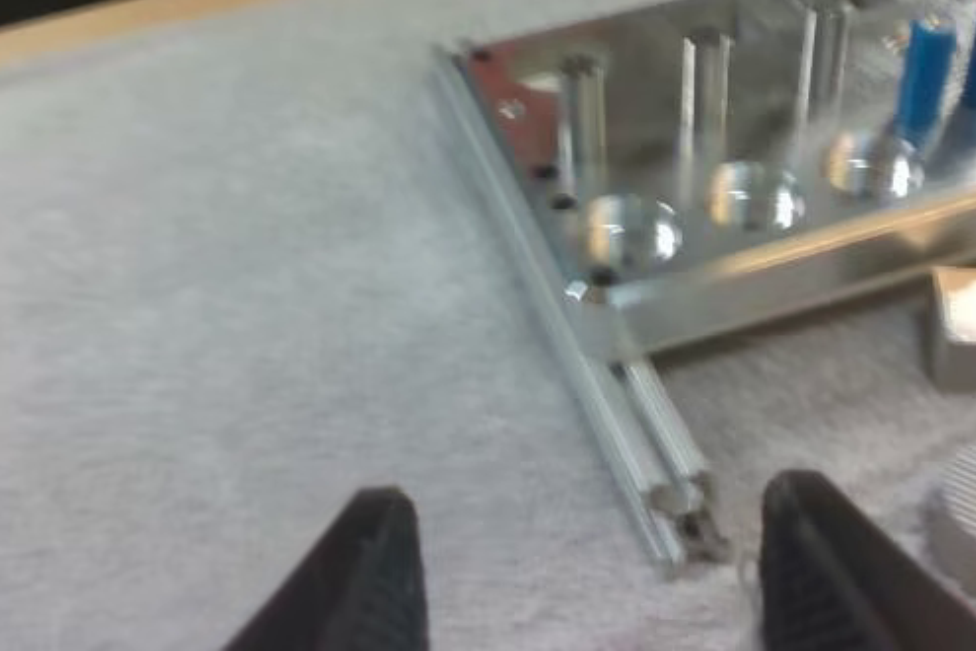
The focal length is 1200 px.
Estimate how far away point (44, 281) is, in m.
0.545
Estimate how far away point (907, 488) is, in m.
0.429
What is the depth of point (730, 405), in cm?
46.3
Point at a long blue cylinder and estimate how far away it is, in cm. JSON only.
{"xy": [933, 38], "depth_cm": 47.2}
